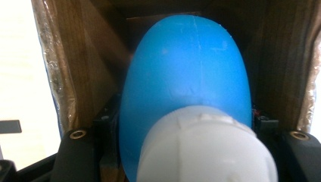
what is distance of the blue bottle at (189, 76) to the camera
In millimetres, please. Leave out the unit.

65

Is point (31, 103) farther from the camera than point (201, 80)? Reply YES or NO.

YES

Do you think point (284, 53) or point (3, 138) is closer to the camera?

point (284, 53)

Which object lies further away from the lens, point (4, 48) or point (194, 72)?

point (4, 48)

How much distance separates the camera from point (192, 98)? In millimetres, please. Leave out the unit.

65

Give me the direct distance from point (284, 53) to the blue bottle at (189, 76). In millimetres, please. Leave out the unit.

40

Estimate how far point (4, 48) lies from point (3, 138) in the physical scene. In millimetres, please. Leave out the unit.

143

